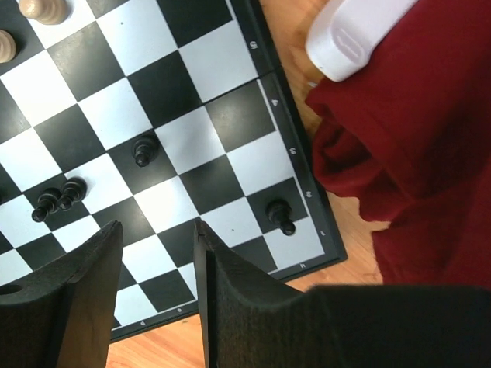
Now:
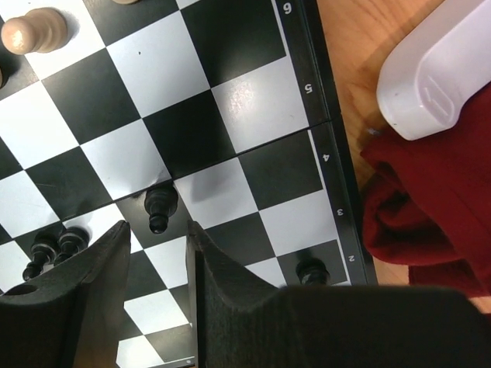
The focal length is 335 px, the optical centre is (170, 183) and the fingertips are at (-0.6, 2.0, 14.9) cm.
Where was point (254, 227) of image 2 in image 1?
[223, 168]
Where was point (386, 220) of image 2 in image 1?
[328, 152]
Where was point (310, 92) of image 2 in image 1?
[255, 47]
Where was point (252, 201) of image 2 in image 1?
[219, 144]
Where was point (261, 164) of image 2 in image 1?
[223, 110]
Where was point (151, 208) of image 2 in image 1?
[137, 153]
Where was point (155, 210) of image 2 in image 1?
[139, 153]
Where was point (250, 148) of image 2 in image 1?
[213, 98]
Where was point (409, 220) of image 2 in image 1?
[344, 149]
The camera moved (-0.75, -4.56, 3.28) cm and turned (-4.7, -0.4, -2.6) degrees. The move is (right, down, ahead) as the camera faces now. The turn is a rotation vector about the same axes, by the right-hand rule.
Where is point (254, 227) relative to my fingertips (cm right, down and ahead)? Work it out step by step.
Same point in image 1: (223, 168)
Lens distortion: small
Corrected for the turn = (223, 168) rotated by (4.7, 0.4, 2.6) degrees = (227, 143)
Shift in y = 143 - 227 = -84 px
Pixels from centre = 143 - 183 = -40 px
Depth = (focal length * move down - pixels from centre * move ahead) / shift = (335 * (-4.56) - (-40) * 3.28) / (-84) = (-1527.6 - (-131.2)) / (-84) = -1396.4 / (-84) = 16.6 cm
Right of the camera = (x - centre x) * depth / focal length = (254 - 170) * 16.6 / 335 = 4.2 cm
Down from the camera = (y - centre y) * depth / focal length = (227 - 183) * 16.6 / 335 = 2.2 cm
Offset = (right, down, depth) - fingertips = (4.2, 2.2, 16.6) - (-0.6, 2.0, 14.9) = (4.8, 0.2, 1.7) cm
Between the fingers? maybe
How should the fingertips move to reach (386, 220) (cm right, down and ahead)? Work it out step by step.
Same point in image 1: (328, 152)
Lens distortion: small
Corrected for the turn = (328, 152) rotated by (4.7, 0.4, 2.6) degrees = (334, 131)
Shift in y = 131 - 220 = -89 px
Pixels from centre = 131 - 183 = -52 px
Depth = (focal length * move down - pixels from centre * move ahead) / shift = (335 * (-4.56) - (-52) * 3.28) / (-89) = (-1527.6 - (-170.56)) / (-89) = -1357.04 / (-89) = 15.2 cm
Right of the camera = (x - centre x) * depth / focal length = (386 - 170) * 15.2 / 335 = 9.8 cm
Down from the camera = (y - centre y) * depth / focal length = (220 - 183) * 15.2 / 335 = 1.7 cm
Offset = (right, down, depth) - fingertips = (9.8, 1.7, 15.2) - (-0.6, 2.0, 14.9) = (10.4, -0.3, 0.3) cm
Between the fingers? no
